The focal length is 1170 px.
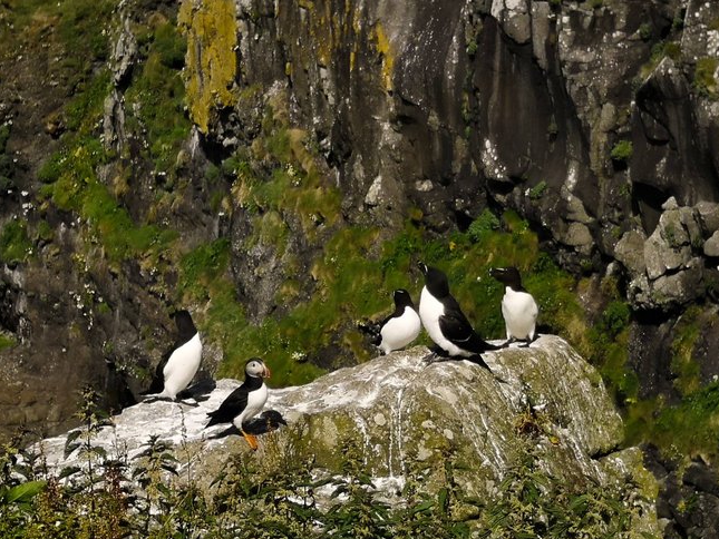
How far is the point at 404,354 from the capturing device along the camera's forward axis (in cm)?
1804

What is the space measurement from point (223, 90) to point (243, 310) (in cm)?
590

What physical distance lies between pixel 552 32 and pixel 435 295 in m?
6.62

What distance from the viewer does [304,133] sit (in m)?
28.3

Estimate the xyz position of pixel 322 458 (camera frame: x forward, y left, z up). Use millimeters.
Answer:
(16052, 507, -2605)

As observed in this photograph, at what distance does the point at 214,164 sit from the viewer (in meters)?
31.5

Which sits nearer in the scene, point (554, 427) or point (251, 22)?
point (554, 427)

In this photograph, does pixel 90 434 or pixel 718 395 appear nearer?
pixel 90 434

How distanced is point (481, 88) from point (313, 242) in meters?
5.91

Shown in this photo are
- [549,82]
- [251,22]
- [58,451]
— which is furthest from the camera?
[251,22]

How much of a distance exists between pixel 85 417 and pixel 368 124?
18.0m

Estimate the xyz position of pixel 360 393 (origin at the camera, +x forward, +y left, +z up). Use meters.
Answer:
(16.98, -0.02, -1.81)

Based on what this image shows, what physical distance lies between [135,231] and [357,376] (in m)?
17.5

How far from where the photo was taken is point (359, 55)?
85.0 ft

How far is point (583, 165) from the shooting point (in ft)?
70.0

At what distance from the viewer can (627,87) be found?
20.7 metres

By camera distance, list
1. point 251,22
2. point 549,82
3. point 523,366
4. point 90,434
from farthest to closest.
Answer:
point 251,22, point 549,82, point 523,366, point 90,434

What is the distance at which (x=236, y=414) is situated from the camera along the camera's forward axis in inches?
604

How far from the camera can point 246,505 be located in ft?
28.6

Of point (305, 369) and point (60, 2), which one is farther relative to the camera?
point (60, 2)

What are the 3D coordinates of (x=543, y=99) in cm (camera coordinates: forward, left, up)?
(2206, -348, 321)

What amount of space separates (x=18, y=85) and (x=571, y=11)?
24.2 m

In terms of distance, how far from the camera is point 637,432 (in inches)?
745
